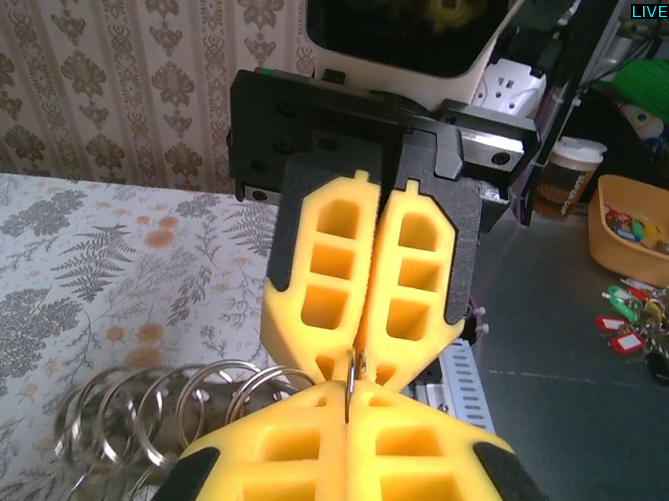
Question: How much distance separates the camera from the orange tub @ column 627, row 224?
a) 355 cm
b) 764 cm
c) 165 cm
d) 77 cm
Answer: d

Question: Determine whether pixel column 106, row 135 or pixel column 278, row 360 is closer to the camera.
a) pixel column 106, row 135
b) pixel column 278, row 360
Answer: b

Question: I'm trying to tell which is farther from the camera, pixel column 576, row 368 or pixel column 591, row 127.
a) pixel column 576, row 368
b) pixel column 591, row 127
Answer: b

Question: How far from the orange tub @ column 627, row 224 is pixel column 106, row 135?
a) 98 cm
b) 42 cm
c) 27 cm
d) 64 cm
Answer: a

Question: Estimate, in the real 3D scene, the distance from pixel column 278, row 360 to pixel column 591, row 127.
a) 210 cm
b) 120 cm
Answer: b

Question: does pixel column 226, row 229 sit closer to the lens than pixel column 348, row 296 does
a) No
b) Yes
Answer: a

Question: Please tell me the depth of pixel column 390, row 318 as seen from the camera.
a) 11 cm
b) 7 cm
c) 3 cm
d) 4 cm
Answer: a

